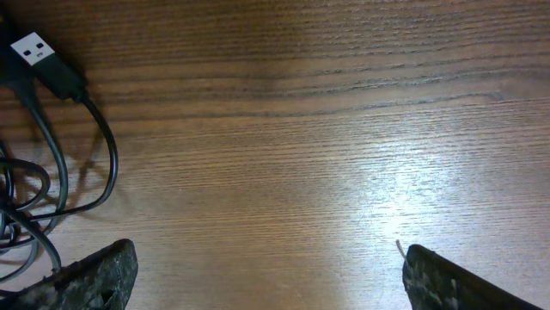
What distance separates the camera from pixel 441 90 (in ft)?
0.456

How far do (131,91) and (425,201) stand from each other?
0.181 meters

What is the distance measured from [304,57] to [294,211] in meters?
0.093

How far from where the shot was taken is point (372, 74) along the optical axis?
13.6cm

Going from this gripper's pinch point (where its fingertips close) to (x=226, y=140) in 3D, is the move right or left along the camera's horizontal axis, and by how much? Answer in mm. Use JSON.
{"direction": "left", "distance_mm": 25}

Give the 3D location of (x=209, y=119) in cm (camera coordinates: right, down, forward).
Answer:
(-3.4, -1.8, 14.8)

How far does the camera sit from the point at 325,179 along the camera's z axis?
6.50 inches

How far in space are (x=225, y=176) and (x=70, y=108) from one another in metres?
0.090

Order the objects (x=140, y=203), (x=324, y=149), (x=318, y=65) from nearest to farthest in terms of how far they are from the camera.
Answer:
1. (x=318, y=65)
2. (x=324, y=149)
3. (x=140, y=203)

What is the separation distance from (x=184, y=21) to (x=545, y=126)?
0.629 feet

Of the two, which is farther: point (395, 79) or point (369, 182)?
point (369, 182)

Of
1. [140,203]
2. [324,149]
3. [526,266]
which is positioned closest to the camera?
[324,149]

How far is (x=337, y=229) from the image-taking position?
0.183 m

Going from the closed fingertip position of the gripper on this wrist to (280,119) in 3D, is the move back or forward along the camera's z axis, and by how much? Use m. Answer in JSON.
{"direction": "forward", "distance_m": 0.053}

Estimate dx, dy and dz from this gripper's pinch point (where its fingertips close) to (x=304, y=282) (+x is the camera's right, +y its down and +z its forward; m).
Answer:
(0.024, 0.061, 0.114)

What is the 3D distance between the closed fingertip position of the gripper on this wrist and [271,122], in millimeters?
74

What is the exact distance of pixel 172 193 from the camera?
0.172 meters

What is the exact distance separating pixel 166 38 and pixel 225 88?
0.115 ft

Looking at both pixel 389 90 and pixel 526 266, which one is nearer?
pixel 389 90

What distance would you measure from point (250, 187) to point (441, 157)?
11.1cm

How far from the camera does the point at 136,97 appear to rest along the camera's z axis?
0.143m

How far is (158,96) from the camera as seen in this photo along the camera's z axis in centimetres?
14.3

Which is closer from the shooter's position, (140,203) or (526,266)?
(140,203)

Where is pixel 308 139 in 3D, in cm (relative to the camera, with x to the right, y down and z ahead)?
(2.0, -0.8, 15.3)

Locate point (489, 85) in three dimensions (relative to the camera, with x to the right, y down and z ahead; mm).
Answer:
(108, -34, 137)

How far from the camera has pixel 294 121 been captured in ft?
0.486

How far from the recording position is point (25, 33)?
0.130m
